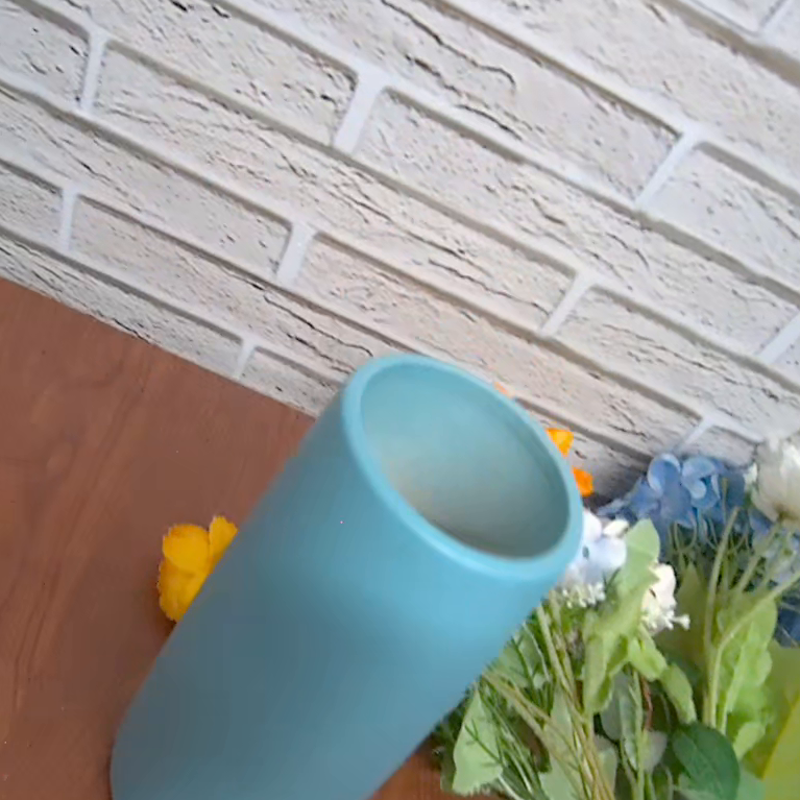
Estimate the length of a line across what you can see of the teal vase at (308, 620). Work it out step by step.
True size ≈ 7.5 cm
Opposite edges: (224, 557), (439, 718)
Apparent size = √((439 - 224)² + (718 - 557)²) = 269 px
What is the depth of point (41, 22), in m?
0.397
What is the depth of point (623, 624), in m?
0.343
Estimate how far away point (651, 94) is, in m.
0.373
